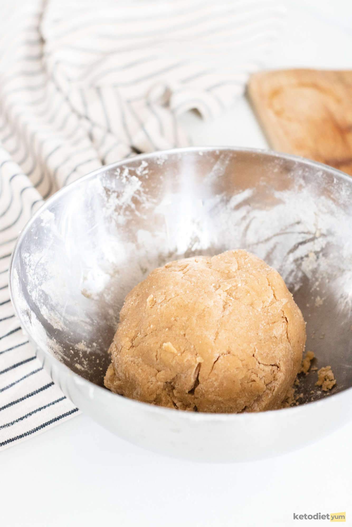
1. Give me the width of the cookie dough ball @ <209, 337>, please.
0.130 m
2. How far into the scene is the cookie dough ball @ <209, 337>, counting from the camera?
0.431 m
